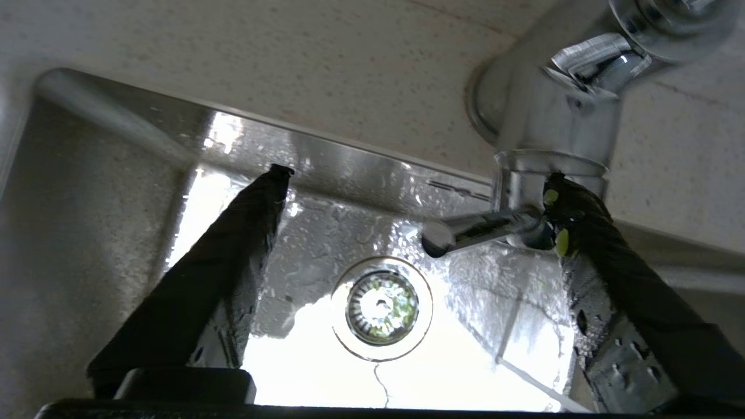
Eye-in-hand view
please estimate depth for the sink drain seen at (x=381, y=297)
Give it in mm.
405
How wide do my fingers need to spread to hold the sink drain seen at (x=381, y=297)? Give it in mm.
106
